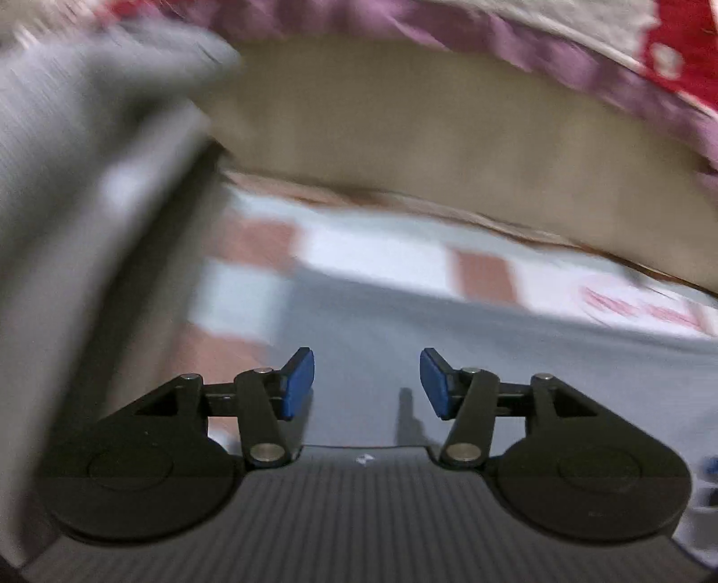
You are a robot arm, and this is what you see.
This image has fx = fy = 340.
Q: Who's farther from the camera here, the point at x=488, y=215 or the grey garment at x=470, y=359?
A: point at x=488, y=215
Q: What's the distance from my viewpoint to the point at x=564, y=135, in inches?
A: 11.1
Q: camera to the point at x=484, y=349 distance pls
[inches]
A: 9.0
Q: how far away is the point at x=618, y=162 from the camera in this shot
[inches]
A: 11.1
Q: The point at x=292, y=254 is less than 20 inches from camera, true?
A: yes
